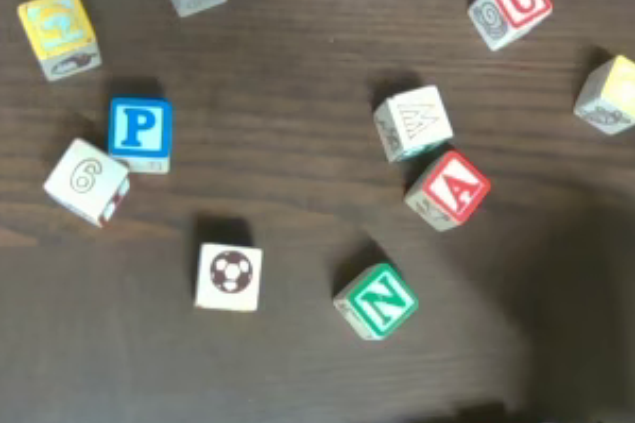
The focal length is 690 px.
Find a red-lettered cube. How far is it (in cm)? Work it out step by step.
Pixel: (453, 188)
Edges: (425, 220), (473, 166)
Apparent size = √((473 - 425)² + (220 - 166)²) = 72 px
Actual size ≈ 3.9 cm
Depth = focal length · actual size / apparent size = 690 · 3.9 / 72 = 37.4 cm
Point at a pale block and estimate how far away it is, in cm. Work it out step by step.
Pixel: (230, 264)
Edges: (199, 275), (260, 280)
Apparent size = √((260 - 199)² + (280 - 275)²) = 61 px
Actual size ≈ 3.0 cm
Depth = focal length · actual size / apparent size = 690 · 3.0 / 61 = 33.9 cm
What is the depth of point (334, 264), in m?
0.382
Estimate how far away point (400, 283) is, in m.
0.356
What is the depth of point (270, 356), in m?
0.369
